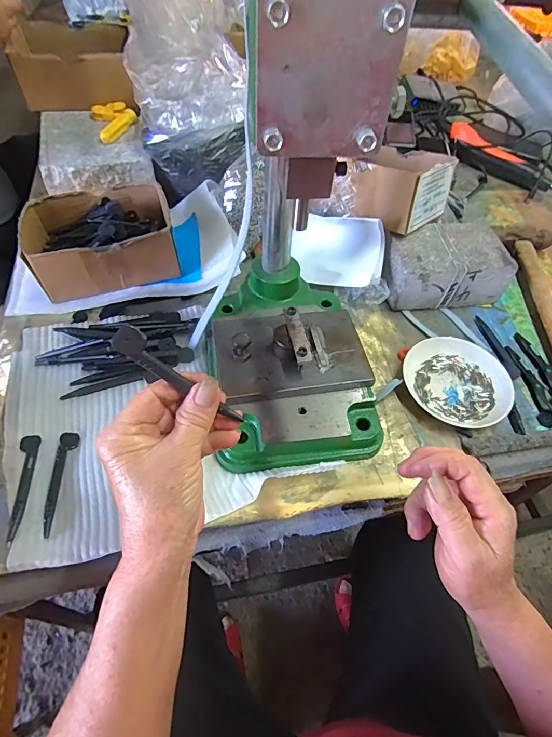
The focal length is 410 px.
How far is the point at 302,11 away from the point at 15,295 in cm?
44.9

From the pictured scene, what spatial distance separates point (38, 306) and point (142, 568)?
381 mm

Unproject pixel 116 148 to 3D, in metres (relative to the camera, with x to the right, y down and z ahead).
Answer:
(-0.211, -0.291, 0.573)

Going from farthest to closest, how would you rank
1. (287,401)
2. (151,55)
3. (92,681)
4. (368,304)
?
(151,55) > (368,304) > (287,401) > (92,681)

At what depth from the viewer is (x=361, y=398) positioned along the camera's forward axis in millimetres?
403

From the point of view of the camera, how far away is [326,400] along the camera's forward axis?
40.0 centimetres

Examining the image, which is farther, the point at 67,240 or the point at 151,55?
the point at 151,55

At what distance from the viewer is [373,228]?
49.9cm

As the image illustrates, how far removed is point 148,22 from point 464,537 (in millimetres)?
895

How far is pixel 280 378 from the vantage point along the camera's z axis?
15.62 inches

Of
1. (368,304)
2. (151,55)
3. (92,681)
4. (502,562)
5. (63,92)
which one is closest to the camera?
(92,681)

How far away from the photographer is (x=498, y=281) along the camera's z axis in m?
0.52

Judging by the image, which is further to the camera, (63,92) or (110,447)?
(63,92)

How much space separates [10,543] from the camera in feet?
1.10

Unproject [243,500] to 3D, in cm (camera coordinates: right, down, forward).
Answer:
(-2.8, 11.7, 35.9)

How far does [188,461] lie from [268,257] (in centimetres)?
28.5

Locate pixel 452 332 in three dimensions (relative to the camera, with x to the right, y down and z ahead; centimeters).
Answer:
(22.4, -4.4, 51.8)

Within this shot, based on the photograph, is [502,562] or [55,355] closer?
[502,562]

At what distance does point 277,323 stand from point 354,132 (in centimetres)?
22.2

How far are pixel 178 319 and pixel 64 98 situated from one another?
0.39 m

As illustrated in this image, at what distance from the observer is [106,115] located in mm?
610

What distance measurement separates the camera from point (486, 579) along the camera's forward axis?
24.9 centimetres

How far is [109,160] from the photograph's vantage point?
1.837 feet
